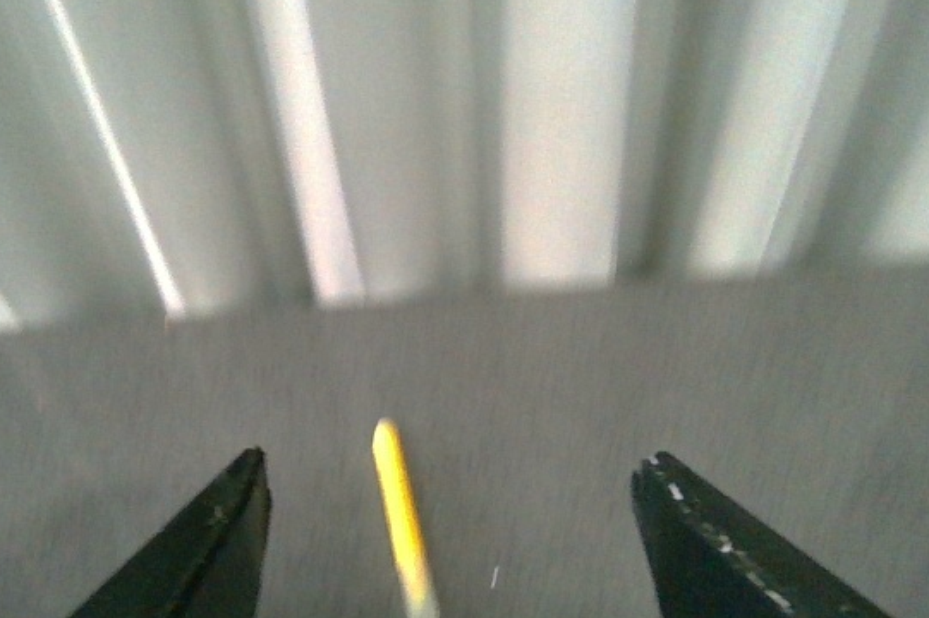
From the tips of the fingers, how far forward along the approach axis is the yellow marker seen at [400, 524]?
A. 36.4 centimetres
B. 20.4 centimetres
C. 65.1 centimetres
B. 20.4 centimetres
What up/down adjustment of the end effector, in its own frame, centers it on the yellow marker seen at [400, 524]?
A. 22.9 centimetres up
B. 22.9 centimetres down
B. 22.9 centimetres down
